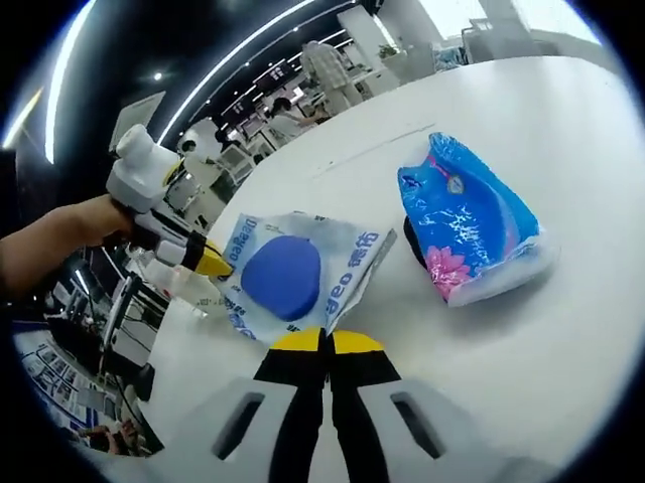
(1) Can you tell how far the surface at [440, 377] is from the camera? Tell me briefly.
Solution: I'd estimate 108 millimetres.
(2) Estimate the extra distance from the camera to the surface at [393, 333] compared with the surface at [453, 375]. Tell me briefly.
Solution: Close to 47 millimetres.
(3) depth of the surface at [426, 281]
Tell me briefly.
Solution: About 178 millimetres from the camera.
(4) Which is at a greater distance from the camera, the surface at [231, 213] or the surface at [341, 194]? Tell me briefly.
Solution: My answer is the surface at [231, 213].
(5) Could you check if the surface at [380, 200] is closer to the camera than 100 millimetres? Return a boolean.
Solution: False
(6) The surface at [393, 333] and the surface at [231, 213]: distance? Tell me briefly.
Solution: Around 517 millimetres.
